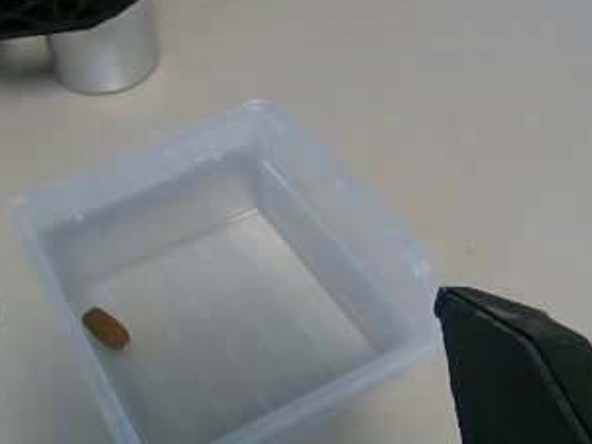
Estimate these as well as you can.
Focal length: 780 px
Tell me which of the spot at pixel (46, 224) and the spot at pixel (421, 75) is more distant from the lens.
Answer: The spot at pixel (421, 75)
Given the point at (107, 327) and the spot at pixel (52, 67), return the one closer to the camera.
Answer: The point at (107, 327)
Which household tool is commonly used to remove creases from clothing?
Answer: A clothes iron
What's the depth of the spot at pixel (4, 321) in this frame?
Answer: 294 mm
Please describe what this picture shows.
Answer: The picture shows an open, translucent plastic container holding a small brown object on a pale surface, with a silvery cylindrical object in the background and dark gripper parts at the edges.
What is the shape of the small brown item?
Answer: It has an elongated, rounded shape, similar to a small barrel.
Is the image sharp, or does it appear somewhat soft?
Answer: The image appears somewhat soft, with little fine detail.
